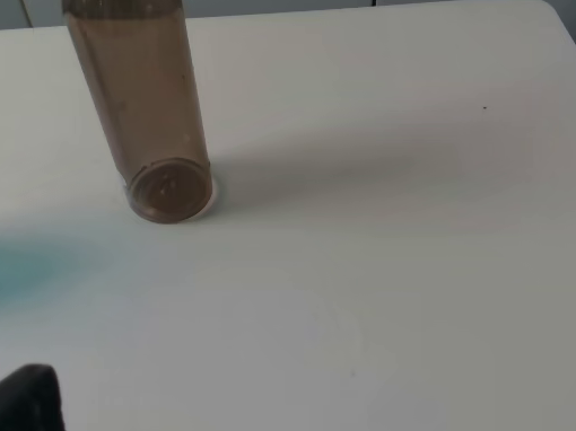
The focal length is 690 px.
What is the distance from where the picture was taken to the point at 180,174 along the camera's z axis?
0.435 meters

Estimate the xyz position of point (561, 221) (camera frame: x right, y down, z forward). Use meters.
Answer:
(0.186, 0.004, 0.465)

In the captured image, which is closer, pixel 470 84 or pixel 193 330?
pixel 193 330

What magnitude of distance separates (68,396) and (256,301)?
0.119 m

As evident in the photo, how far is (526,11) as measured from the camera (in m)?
0.619

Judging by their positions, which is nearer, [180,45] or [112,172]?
[180,45]

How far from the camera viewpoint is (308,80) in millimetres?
565

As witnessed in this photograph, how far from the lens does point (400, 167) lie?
0.500 m

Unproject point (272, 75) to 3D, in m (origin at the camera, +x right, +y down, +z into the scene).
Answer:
(-0.013, -0.117, 0.570)

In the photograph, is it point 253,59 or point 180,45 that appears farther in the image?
point 253,59

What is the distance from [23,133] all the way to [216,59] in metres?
0.166

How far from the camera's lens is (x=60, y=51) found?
0.594 metres

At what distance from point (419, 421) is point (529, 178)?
0.206m

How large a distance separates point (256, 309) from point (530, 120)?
26.7cm

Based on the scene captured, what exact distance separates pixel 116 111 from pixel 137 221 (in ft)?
0.346

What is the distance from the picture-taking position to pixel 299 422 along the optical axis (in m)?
0.379

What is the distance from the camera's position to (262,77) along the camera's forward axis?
1.865 ft

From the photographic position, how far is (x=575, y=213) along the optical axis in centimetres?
46.9

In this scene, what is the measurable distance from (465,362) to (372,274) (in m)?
0.079

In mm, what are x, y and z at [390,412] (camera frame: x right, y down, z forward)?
(56, 109, 381)

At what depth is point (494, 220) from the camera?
467 mm
